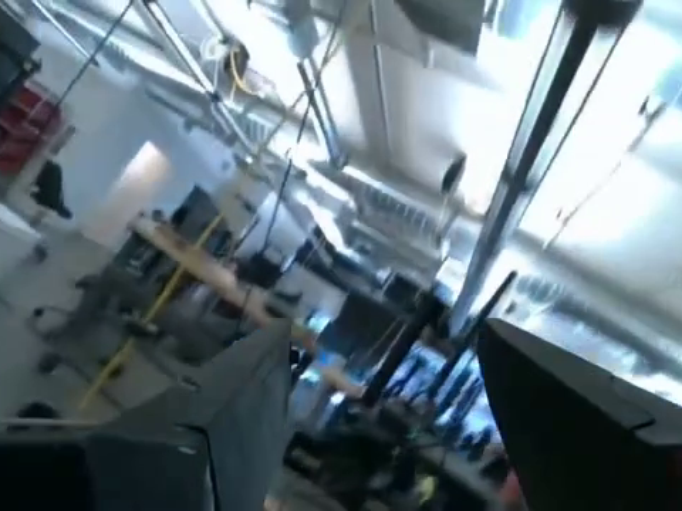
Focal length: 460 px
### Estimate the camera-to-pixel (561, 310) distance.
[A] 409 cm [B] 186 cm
A

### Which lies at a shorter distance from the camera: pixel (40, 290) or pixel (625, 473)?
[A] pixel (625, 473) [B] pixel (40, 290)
A

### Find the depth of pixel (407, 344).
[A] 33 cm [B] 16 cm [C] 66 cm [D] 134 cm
D

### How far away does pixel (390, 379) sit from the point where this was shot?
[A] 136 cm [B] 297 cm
A

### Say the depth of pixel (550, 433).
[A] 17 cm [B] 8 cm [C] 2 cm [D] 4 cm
B

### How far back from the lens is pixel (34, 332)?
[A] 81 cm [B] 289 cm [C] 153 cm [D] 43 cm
B

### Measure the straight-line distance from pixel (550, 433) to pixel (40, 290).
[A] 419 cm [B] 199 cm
A

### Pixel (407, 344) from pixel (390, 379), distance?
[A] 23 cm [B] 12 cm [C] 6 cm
B

